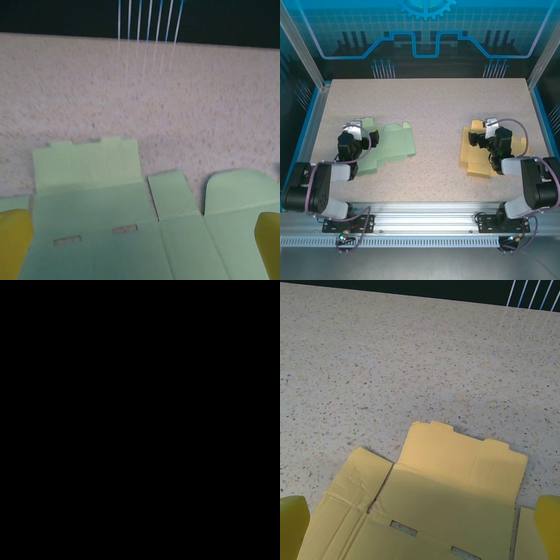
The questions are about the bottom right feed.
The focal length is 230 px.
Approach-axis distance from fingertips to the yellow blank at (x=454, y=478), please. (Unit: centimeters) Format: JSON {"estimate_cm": 7.7}
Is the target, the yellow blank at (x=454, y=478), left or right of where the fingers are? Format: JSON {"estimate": "right"}
